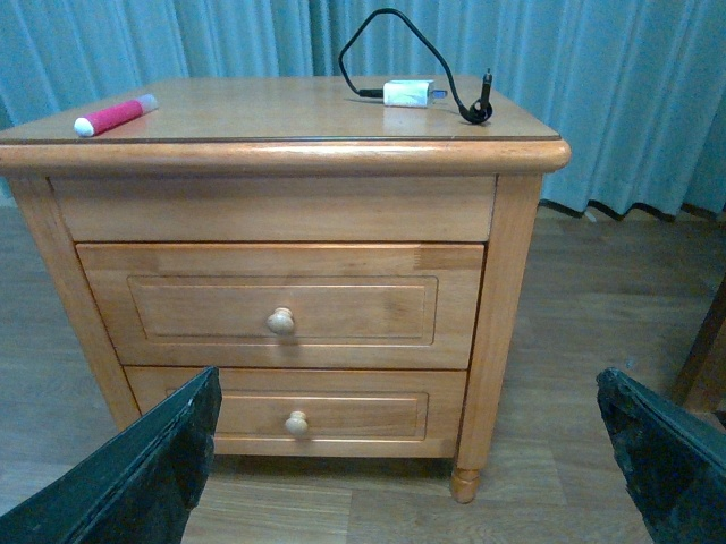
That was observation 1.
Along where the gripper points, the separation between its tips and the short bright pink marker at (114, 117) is 13.2 in.
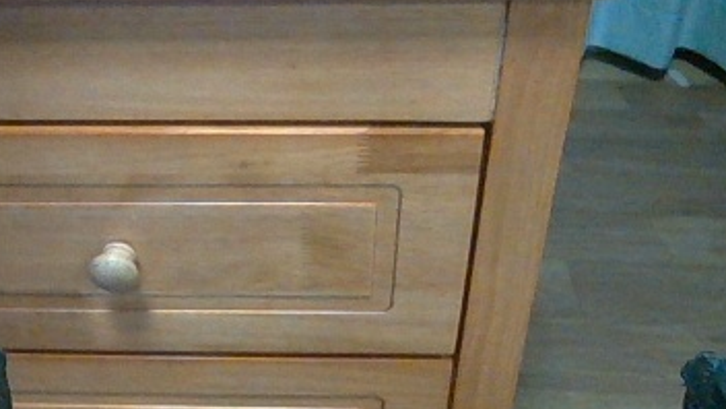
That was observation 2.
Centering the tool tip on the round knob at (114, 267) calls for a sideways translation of 3.4 in to the left.
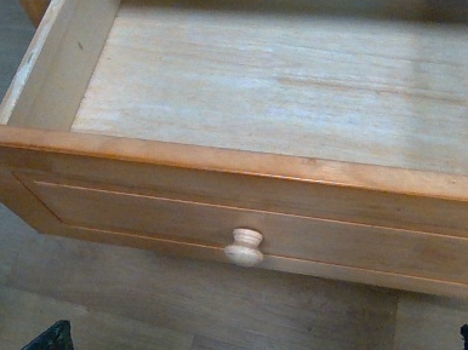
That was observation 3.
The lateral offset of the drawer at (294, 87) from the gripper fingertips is 1.9 in to the right.
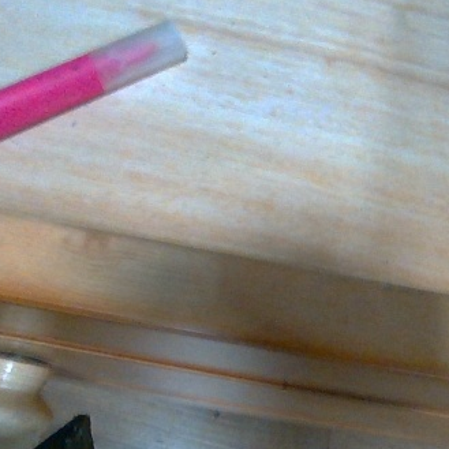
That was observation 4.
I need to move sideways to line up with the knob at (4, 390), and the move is 2.9 in to the left.
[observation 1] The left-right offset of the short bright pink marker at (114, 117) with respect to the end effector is 9.0 in to the left.
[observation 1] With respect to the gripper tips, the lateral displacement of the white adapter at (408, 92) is 1.4 in to the right.
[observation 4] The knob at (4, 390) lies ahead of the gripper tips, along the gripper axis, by 1.3 in.
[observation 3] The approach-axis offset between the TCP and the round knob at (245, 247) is 6.7 in.
